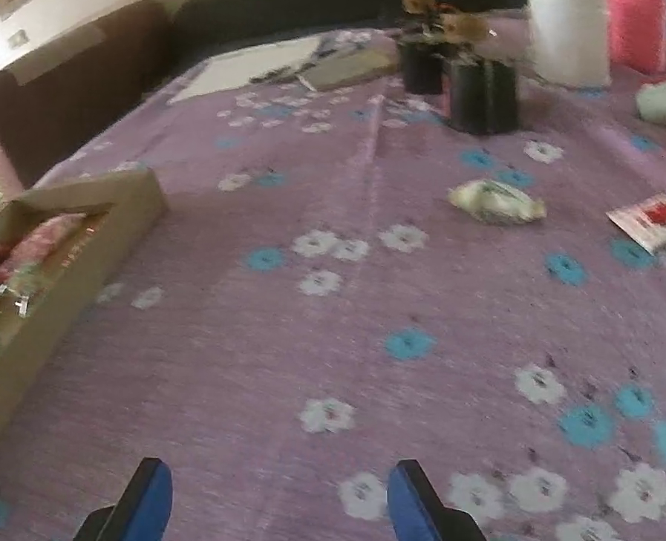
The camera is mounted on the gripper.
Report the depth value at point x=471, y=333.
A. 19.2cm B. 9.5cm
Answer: A. 19.2cm
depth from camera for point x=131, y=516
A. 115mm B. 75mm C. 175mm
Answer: B. 75mm
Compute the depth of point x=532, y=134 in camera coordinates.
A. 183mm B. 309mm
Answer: B. 309mm
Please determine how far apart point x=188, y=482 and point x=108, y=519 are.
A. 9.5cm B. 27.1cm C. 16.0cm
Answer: A. 9.5cm
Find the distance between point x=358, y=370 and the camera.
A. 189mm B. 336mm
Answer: A. 189mm
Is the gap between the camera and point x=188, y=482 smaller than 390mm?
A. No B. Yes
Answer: B. Yes
